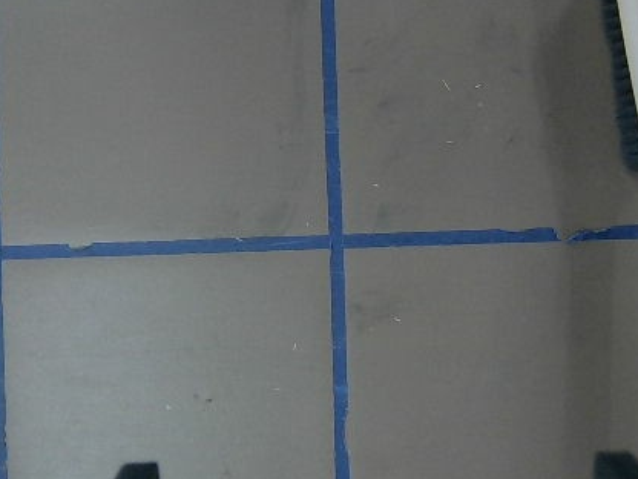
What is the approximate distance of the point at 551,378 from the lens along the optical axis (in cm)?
49.5

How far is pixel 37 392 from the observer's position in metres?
0.509

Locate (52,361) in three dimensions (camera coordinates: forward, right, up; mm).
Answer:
(508, -189, -87)

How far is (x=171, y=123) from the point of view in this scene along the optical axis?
1.637ft

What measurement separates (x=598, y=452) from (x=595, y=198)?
0.175 meters

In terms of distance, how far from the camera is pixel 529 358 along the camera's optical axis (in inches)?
19.50

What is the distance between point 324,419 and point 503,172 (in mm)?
212

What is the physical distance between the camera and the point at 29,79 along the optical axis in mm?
501

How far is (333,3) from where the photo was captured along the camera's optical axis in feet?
1.614

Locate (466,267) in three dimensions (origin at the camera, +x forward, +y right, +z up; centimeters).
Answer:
(49.5, 10.3, -2.0)

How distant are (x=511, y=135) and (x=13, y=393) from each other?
0.396 meters

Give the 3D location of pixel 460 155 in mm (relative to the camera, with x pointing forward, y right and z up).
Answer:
(492, 98, 58)

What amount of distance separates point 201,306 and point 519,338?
222mm

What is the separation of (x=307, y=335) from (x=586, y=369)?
0.194 metres

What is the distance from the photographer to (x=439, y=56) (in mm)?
490

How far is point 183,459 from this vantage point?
0.506 meters

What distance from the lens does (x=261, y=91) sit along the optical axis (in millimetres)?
496

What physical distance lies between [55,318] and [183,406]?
0.360 ft
